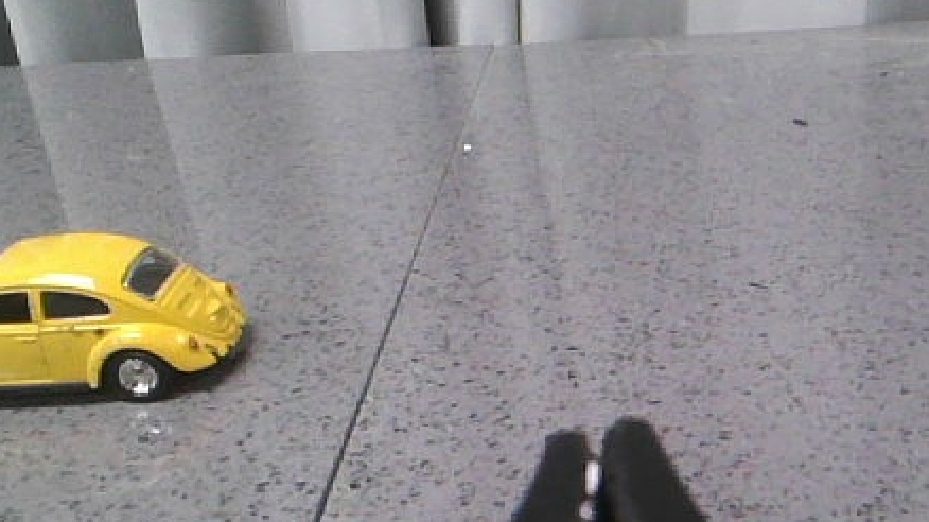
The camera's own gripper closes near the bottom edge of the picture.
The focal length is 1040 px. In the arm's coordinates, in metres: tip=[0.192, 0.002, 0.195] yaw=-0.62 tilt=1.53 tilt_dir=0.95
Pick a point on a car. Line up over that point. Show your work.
Car: at (104, 312)
Going straight down, the gripper lands: below the picture
Offset right in the picture: about -0.150 m
Offset up in the picture: about 0.173 m
Picture right, in the arm's axes = (cos(yaw), sin(yaw)) = (cos(-0.62), sin(-0.62)) = (0.814, -0.581)
Picture up, in the arm's axes = (-sin(yaw), cos(yaw)) = (0.581, 0.814)
Move = offset right * picture right + offset up * picture up = -0.150 * (0.814, -0.581) + 0.173 * (0.581, 0.814) = (-0.022, 0.228) m
New position = tip + move = (0.192, 0.002) + (-0.022, 0.228) = (0.170, 0.230) m
Length of the move = sqrt((-0.022)^2 + 0.228^2) = 0.229 m
Lined up before moving (within 0.02 m)? 0.229 >= 0.02, so no
